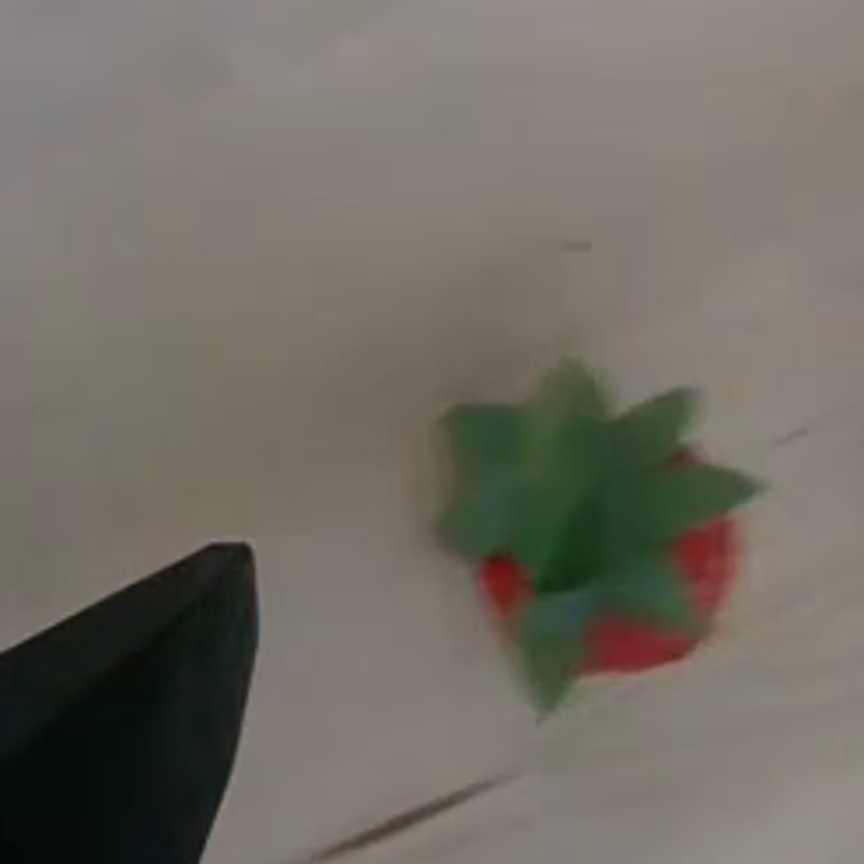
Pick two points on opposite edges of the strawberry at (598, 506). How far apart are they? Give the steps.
Physical size ≈ 3.9 cm
Endpoints: (534, 393), (681, 651)
Apparent size = √((681 − 534)² + (651 − 393)²) = 297 px
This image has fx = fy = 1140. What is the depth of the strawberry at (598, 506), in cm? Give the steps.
Depth = focal length × physical size ÷ apparent size = 1140 × 3.9 ÷ 297 = 15.0 cm
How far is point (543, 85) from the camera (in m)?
0.148
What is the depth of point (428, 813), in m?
0.160
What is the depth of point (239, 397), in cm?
14.3
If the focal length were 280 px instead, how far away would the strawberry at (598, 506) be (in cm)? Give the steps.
Depth = focal length × physical size ÷ apparent size = 280 × 3.9 ÷ 297 = 3.7 cm
